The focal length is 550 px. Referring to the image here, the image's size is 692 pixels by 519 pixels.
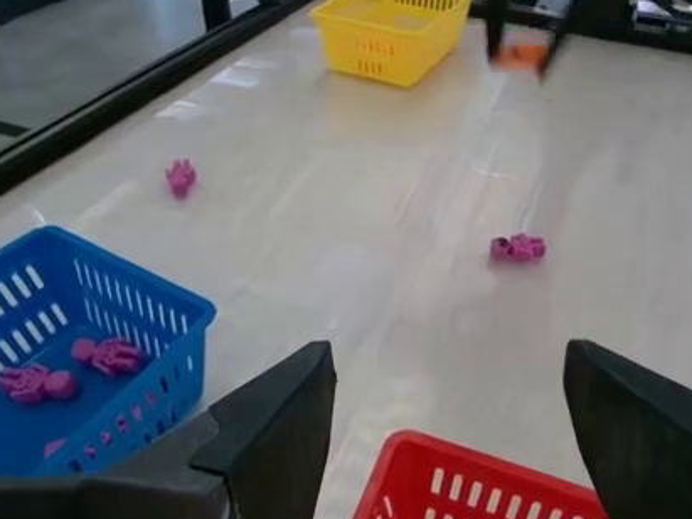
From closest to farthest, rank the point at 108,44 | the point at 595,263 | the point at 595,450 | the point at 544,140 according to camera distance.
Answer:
the point at 595,450 < the point at 595,263 < the point at 544,140 < the point at 108,44

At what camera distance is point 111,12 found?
2.828 m

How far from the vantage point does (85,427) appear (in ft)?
0.685

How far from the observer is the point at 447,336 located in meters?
0.308

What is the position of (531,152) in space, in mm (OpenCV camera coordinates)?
(157, -90, 450)

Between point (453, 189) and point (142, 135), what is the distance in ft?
0.882

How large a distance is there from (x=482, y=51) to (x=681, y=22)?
0.236 metres

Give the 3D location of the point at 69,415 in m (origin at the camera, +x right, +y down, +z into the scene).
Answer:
(-0.134, 0.076, 0.277)

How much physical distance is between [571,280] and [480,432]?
0.427 feet

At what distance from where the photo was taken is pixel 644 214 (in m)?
0.382

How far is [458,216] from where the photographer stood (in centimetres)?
38.8

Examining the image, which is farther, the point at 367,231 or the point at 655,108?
the point at 655,108

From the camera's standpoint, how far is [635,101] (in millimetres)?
517

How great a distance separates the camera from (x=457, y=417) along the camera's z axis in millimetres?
268

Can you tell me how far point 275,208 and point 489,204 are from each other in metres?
0.156

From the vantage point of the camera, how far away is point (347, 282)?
0.342 meters

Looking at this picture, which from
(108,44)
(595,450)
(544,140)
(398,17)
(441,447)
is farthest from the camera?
(108,44)

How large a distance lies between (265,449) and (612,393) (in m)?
0.054

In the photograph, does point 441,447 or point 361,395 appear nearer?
point 441,447

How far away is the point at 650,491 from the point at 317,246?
305mm

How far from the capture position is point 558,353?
0.968ft

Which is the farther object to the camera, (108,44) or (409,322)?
(108,44)

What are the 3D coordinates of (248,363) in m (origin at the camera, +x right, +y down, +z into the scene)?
(-0.051, 0.056, 0.298)
